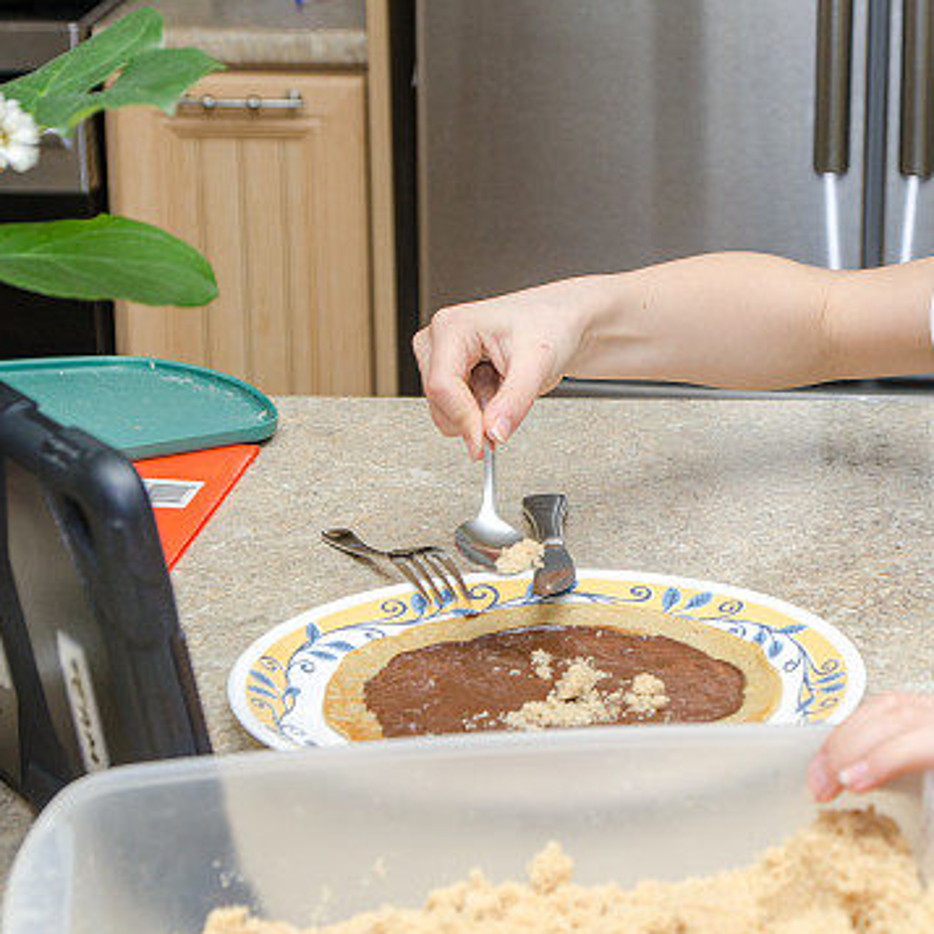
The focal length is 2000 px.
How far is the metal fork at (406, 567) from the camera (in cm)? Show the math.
Endpoints: (334, 526), (468, 604)
Real size ~ 9.1 cm
Size in the image = sqrt((468 - 334)**2 + (604 - 526)**2) = 155 px
Depth = focal length * real size / size in the image = 2000 * 9.1 / 155 = 117.4 cm
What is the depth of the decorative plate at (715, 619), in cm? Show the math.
Endpoints: (226, 679), (857, 647)
Real size ~ 33.6 cm
Size in the image = sqrt((857 - 226)**2 + (679 - 647)**2) = 632 px
Depth = focal length * real size / size in the image = 2000 * 33.6 / 632 = 106.3 cm
